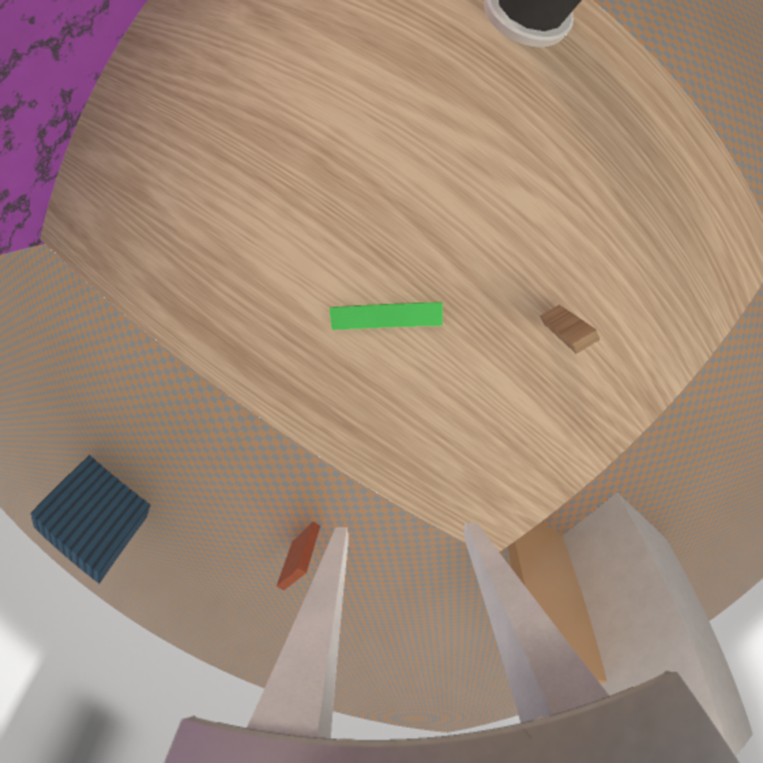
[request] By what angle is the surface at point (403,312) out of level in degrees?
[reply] 0
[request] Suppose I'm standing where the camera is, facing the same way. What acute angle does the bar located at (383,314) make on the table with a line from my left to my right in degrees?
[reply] 4
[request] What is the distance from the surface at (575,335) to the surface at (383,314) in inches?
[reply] 7
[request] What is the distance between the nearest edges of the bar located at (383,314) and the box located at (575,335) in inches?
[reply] 4
